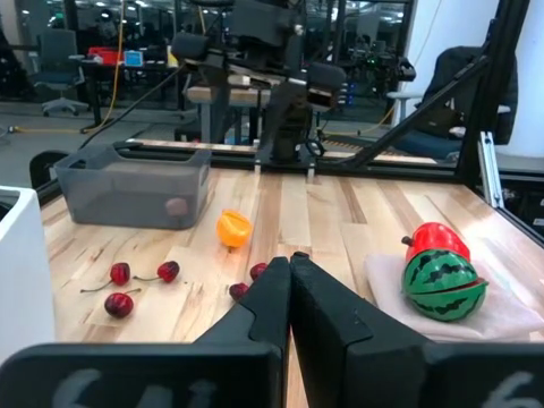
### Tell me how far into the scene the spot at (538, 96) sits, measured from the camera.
142.6 inches.

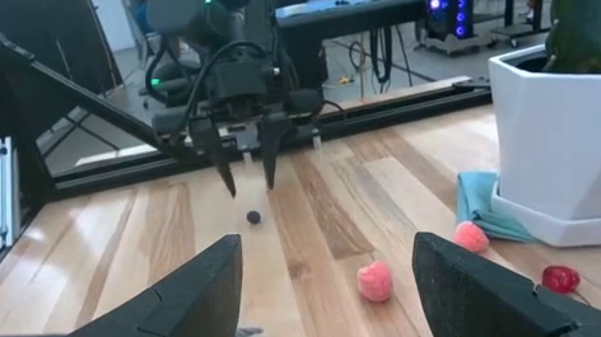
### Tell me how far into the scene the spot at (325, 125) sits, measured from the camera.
26.3 inches.

